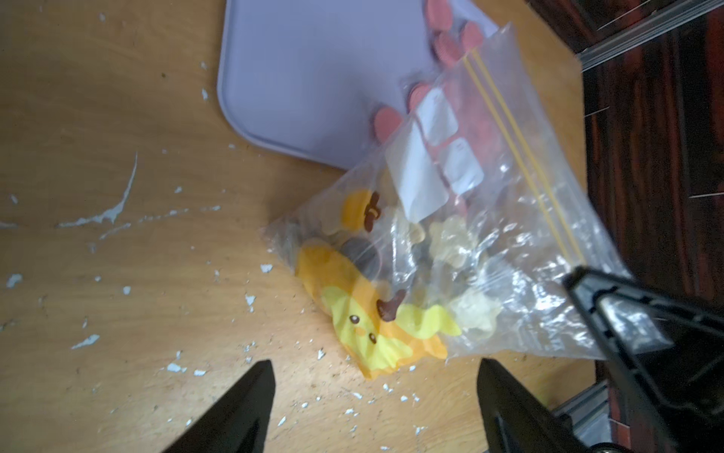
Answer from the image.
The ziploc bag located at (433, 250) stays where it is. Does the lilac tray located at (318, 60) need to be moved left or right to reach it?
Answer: Right
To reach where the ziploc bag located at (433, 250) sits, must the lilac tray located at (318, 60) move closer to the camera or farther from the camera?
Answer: Closer
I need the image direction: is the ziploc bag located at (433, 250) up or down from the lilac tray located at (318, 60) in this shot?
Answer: Down
